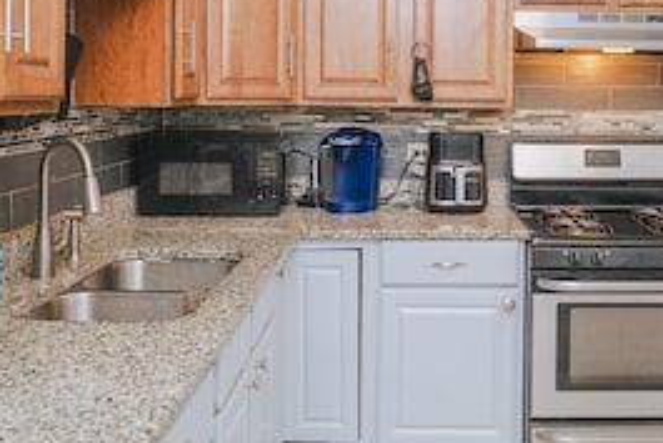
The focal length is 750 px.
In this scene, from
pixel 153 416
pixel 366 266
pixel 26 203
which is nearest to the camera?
pixel 153 416

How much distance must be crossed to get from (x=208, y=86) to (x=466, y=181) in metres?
1.00

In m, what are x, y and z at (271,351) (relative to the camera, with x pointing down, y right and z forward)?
(0.37, -0.16, 2.31)

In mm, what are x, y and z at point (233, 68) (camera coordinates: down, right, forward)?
(-539, -328, 2627)

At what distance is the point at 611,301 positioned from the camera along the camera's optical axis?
2437 mm

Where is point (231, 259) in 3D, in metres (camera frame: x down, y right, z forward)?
(0.10, -0.28, 2.29)

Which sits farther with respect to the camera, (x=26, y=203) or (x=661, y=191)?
(x=661, y=191)

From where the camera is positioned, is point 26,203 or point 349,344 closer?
point 26,203

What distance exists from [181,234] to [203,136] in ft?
1.56

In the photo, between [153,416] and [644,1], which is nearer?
[153,416]

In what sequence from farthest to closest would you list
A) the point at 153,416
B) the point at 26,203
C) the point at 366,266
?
1. the point at 366,266
2. the point at 26,203
3. the point at 153,416

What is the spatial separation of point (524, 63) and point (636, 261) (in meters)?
1.00

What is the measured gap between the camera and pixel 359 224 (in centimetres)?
268

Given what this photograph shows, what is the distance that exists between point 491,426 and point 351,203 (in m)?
0.93

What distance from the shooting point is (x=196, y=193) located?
113 inches

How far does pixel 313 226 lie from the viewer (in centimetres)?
267

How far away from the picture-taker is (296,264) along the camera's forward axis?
259cm

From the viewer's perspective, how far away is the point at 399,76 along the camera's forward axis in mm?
2756

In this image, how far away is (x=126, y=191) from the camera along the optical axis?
2.84m

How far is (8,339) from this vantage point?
5.29ft

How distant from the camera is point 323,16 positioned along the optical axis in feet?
8.98

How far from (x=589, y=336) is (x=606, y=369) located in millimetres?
125

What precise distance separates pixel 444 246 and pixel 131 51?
118 centimetres
